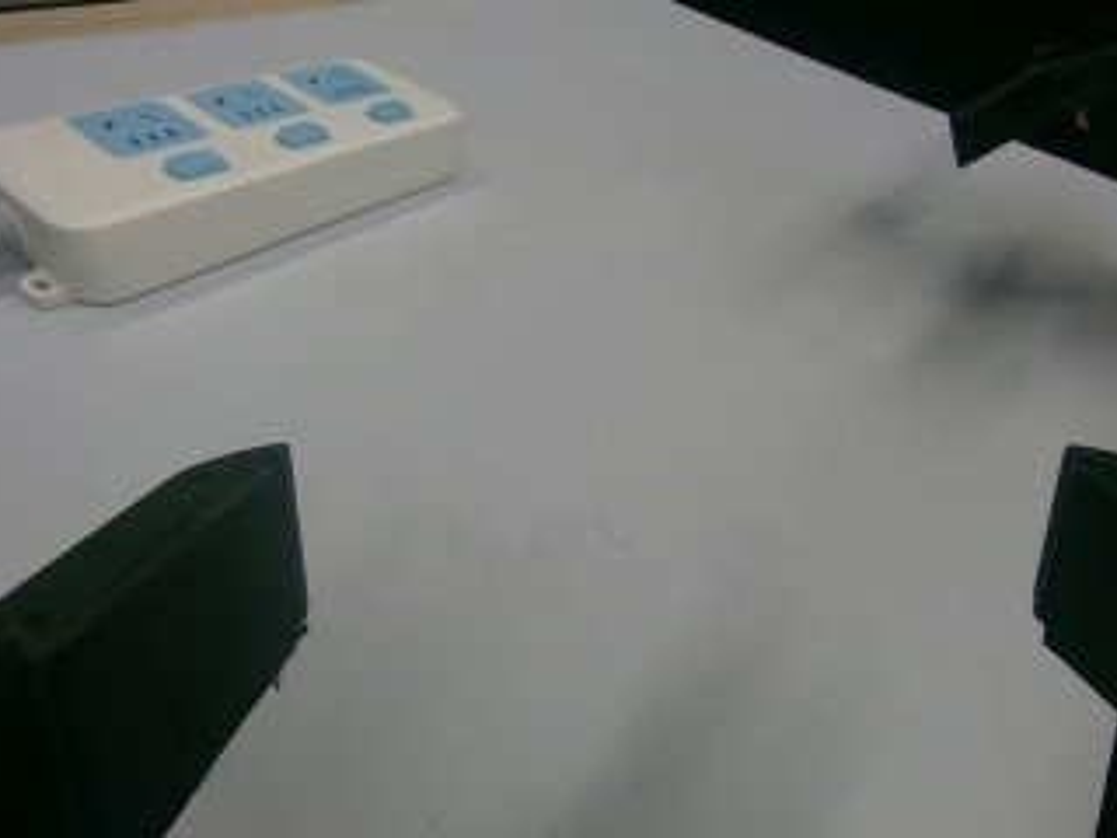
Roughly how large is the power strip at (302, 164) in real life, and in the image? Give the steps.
Actual span ≈ 15.9 cm
Edge pixels: (20, 223), (457, 133)
Span in pixels = √((457 - 20)² + (223 - 133)²) = 446 px
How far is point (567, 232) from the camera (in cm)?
32.4
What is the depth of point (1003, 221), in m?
0.417
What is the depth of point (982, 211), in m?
0.422
